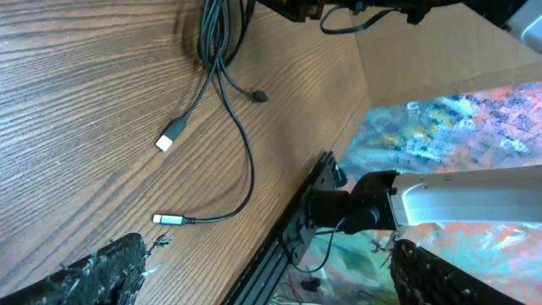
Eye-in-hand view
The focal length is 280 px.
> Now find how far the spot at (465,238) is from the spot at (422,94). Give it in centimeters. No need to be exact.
My estimate is 59 cm.
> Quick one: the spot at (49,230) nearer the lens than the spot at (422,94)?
Yes
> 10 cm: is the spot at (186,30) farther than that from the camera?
Yes
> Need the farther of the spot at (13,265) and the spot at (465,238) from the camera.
The spot at (465,238).
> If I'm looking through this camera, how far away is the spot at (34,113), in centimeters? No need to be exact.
The camera is 21 cm from the spot at (34,113).
